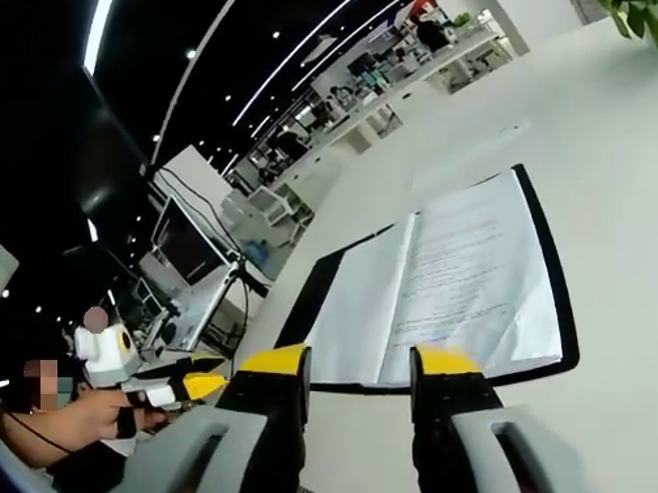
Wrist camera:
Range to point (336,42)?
about 4.97 meters
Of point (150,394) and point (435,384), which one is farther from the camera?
point (150,394)
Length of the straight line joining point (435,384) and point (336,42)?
about 6.73 meters
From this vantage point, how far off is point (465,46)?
about 1.84 meters
